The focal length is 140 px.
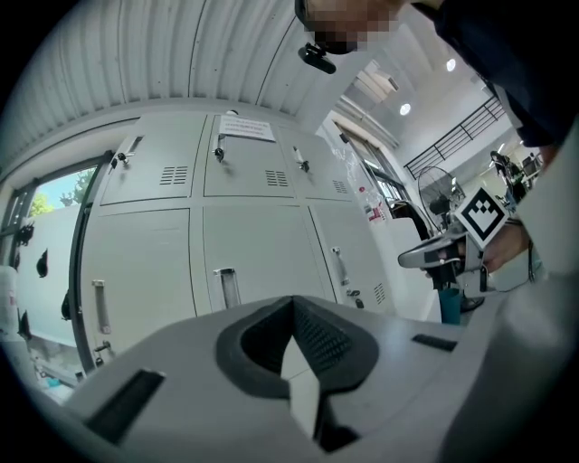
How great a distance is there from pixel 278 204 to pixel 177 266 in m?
0.279

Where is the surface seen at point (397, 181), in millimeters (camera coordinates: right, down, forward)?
(3456, -1589, 3633)

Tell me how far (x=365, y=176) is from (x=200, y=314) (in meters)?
1.137

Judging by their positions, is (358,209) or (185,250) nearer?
(185,250)

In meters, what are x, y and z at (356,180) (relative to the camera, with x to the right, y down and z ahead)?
(0.422, -0.320, 0.799)

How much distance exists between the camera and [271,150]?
0.452 metres

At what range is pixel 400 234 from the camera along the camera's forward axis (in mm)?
495

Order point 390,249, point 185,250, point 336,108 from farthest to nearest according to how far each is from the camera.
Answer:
point 336,108, point 390,249, point 185,250

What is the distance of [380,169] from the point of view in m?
3.142

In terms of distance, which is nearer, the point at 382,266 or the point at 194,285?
the point at 194,285

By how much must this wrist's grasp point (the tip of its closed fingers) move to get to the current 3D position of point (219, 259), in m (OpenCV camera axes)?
(-0.153, 0.006, 0.146)

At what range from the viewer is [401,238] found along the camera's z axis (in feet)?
1.600

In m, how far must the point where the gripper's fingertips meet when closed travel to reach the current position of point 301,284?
0.215

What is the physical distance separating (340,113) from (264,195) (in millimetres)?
4438

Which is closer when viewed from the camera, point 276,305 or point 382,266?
point 276,305

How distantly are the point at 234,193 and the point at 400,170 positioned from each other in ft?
19.117

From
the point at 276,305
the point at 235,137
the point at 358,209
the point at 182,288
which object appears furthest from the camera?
the point at 358,209

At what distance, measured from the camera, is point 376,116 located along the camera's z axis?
11.015 feet

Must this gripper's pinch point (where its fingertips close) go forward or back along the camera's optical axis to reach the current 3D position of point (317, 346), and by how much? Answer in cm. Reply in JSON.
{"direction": "back", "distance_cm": 3.8}

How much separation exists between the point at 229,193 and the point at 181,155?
0.654 feet

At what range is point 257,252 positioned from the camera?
11.65 inches

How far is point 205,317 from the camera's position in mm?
67

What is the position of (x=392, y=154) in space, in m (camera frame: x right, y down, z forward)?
(3.968, -2.990, 4.226)

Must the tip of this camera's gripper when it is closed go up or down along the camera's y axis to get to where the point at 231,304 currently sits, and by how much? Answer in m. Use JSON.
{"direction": "down", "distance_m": 0.089}

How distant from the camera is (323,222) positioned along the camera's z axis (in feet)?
1.371

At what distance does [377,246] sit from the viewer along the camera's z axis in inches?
19.71

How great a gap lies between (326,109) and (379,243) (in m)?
1.514
